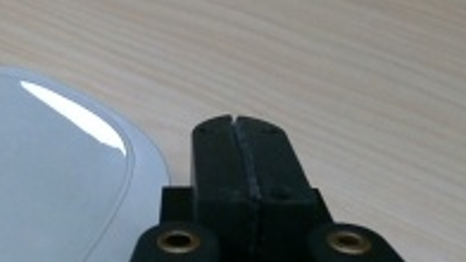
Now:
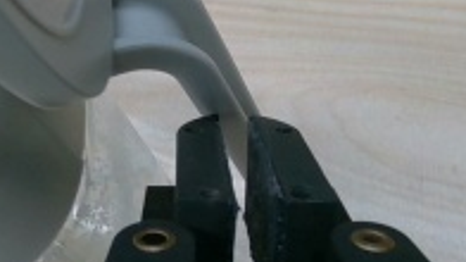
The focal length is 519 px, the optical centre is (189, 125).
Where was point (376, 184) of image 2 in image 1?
out of view
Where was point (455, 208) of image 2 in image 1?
out of view
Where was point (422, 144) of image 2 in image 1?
hidden
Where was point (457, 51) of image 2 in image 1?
[373, 182]
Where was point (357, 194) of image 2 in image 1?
out of view
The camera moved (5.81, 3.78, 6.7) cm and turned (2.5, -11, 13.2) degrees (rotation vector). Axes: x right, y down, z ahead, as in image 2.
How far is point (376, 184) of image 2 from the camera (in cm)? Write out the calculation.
Match in image 1: out of view, so can't triangulate
Depth: about 15.8 cm
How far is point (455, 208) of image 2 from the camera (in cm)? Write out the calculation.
Match in image 1: out of view, so can't triangulate
Depth: about 14.7 cm
